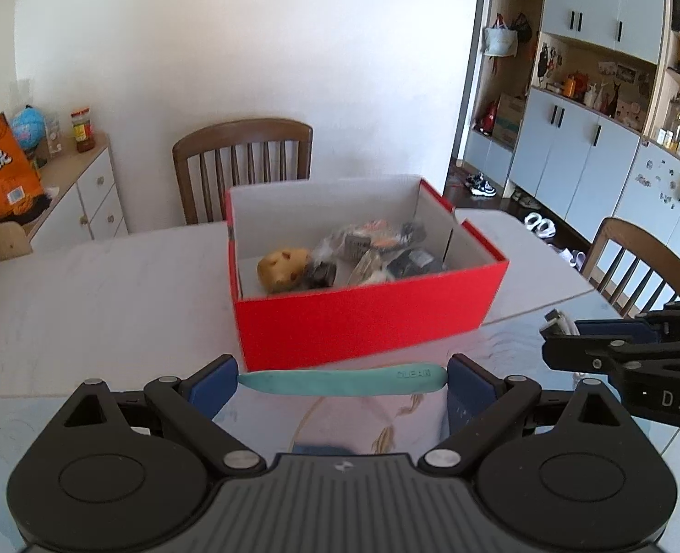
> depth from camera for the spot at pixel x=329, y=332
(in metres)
approx. 0.309 m
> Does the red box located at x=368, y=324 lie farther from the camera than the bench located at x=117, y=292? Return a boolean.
false
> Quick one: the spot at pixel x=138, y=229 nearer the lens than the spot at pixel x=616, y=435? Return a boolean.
false
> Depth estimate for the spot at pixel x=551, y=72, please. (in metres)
approx. 1.880 m
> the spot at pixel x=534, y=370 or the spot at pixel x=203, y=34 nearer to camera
the spot at pixel x=534, y=370
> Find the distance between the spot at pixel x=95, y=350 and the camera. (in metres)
approx. 0.321 m
